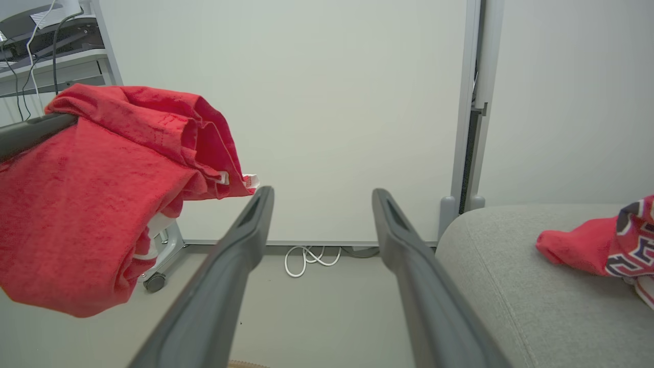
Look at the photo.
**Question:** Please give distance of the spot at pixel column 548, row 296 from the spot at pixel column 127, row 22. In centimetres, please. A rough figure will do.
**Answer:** Measured point to point, the spot at pixel column 548, row 296 and the spot at pixel column 127, row 22 are 106 cm apart.

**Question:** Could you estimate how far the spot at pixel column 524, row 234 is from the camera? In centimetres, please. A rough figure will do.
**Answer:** The estimated depth of the spot at pixel column 524, row 234 from the camera is 36 cm.

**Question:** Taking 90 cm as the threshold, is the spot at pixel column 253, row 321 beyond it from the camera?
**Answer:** nope

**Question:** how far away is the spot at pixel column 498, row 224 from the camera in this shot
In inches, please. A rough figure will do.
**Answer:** The spot at pixel column 498, row 224 sits 16 in from the camera.

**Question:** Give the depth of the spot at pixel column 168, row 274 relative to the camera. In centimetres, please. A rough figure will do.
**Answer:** Along the camera's viewing axis, the spot at pixel column 168, row 274 is 89 cm out.

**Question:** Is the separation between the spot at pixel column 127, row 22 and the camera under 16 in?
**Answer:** nope

